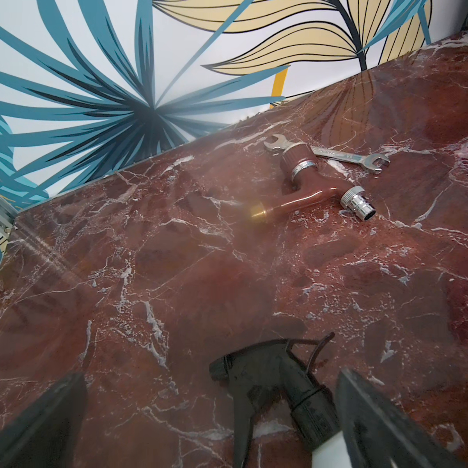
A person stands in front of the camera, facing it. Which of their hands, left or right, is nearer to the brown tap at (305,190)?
left

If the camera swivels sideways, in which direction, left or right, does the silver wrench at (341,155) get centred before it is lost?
right

